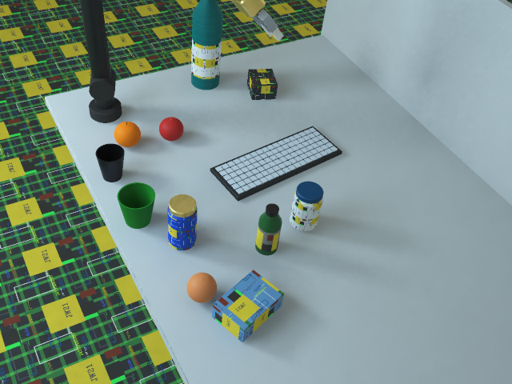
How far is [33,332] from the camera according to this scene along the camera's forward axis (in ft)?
7.38

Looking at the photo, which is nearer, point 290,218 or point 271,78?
point 290,218

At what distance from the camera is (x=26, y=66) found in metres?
3.43

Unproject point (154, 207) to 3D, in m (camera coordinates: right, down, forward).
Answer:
(-0.253, 0.039, 1.488)

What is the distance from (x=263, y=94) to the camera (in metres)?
1.83

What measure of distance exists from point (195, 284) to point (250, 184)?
37.7 centimetres

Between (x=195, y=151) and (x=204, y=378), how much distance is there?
673 mm

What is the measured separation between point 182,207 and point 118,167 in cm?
27.5

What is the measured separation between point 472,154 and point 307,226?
564 mm

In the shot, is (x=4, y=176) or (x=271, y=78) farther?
(x=4, y=176)

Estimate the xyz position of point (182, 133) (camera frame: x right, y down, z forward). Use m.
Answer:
(-0.202, -0.162, 1.658)

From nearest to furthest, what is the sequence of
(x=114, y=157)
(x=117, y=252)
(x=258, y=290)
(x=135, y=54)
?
(x=258, y=290)
(x=114, y=157)
(x=117, y=252)
(x=135, y=54)

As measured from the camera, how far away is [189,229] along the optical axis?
1348mm

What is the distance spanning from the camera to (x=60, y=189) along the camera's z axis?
2778 mm

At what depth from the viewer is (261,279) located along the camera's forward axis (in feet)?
4.27

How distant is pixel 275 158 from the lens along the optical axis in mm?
1635

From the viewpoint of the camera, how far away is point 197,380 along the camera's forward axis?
117.7 cm
